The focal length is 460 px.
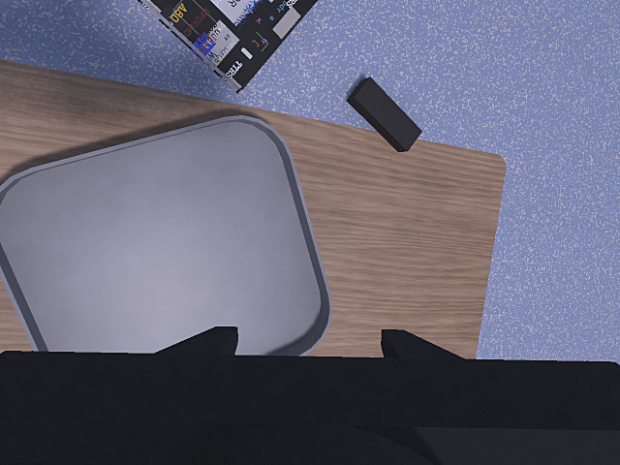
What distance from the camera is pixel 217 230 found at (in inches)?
15.06

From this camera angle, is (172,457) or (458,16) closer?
(172,457)

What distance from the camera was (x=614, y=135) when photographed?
0.54 metres

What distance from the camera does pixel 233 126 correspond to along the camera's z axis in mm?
377

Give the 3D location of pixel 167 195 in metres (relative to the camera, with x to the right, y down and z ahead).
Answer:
(-0.113, -0.030, 0.365)

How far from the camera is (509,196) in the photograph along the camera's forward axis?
0.49m

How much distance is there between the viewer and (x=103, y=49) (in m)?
0.34

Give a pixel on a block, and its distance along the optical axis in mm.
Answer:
[384, 115], 408 mm

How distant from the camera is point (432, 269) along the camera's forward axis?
0.47 m

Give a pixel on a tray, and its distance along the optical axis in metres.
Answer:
(166, 245), 0.369 metres

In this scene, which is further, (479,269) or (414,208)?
(479,269)

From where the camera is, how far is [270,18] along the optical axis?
1.188 feet

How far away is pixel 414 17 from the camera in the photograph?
1.397ft

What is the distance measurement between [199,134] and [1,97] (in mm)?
135

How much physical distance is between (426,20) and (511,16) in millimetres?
101

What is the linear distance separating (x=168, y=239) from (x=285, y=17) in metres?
0.20

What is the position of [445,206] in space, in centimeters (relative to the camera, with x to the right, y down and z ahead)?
(13.6, -2.6, 46.4)

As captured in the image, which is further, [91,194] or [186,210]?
[186,210]

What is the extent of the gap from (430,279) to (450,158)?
0.12 meters
